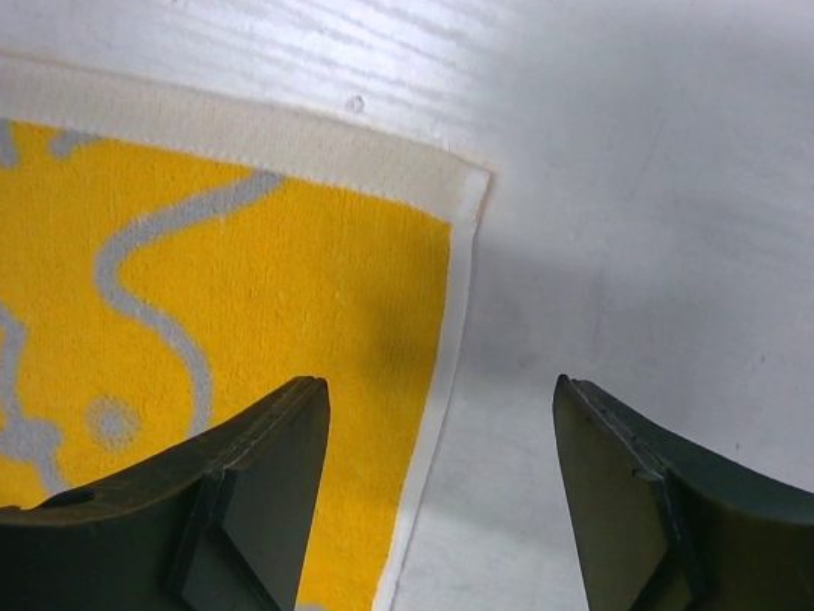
How far is the yellow-print towel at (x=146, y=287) from the end effector fingertips in centimeters? -> About 9.4 cm
